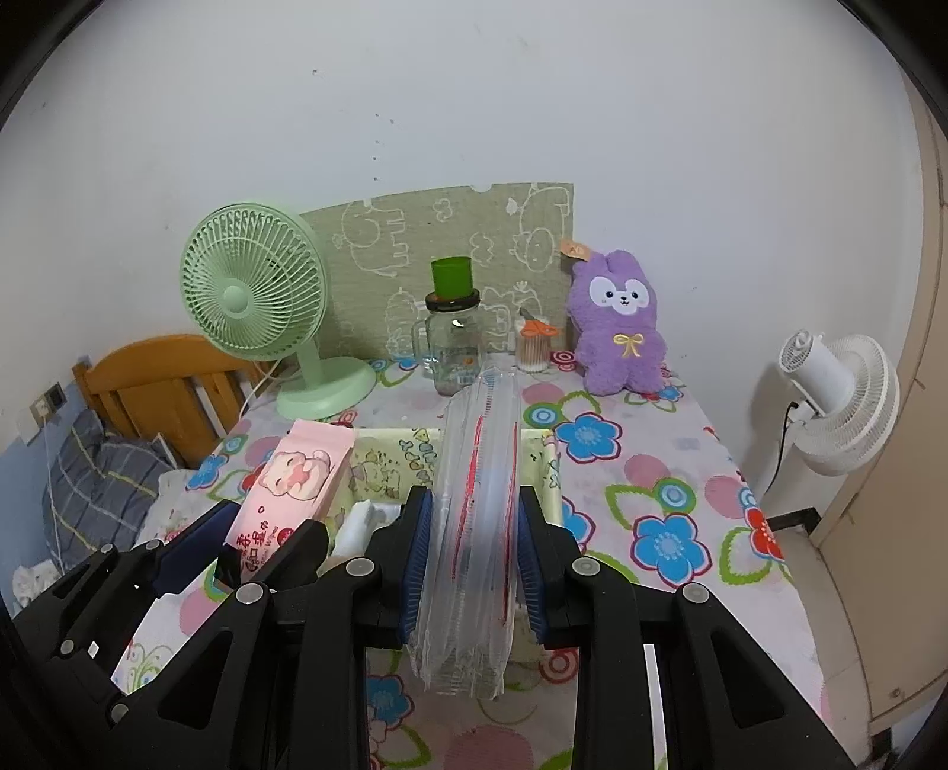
If this image were split down the middle into two tiles, which tile would hold the part of the flowered cloth at <656, 498>, right or left?
A) right
B) left
-> A) right
After mirroring the image top-to-bottom, is the pink pack on the right or left side?
A) left
B) right
-> A) left
Rotate this picture by 180°. Which side is the green lid on relative to the purple plush toy, left or right?
A) right
B) left
-> A) right
Should a centred tool travel towards or away from the left side of the frame to grab the pink pack?
A) away from
B) towards
-> B) towards
If you scatter-plot the objects' pixel coordinates on matplotlib's default y-up axes without inverting them, which of the pink pack or the green lid is plotted lower?
A) the green lid
B) the pink pack
-> A) the green lid
If the arm must grab whichever item is horizontally nearer the right edge of the image, which does it take, the purple plush toy or the green lid?
A) the purple plush toy
B) the green lid
-> A) the purple plush toy
